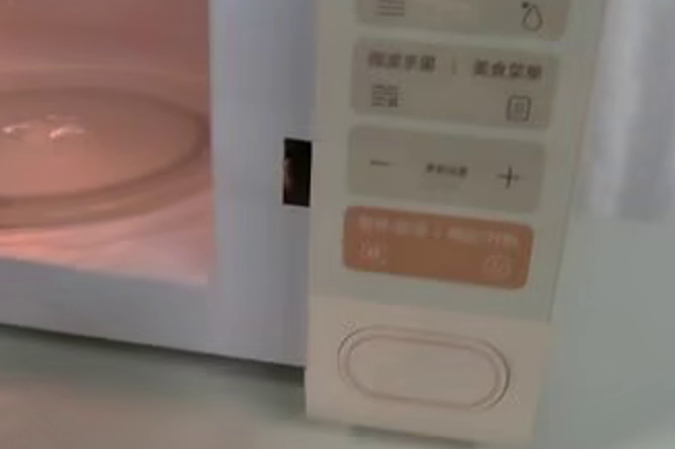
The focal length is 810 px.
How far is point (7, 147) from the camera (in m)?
0.415
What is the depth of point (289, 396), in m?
0.323
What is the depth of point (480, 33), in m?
0.226
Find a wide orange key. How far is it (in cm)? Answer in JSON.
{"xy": [439, 252], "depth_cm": 25.6}
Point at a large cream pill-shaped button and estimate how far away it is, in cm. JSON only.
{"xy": [424, 371], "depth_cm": 27.5}
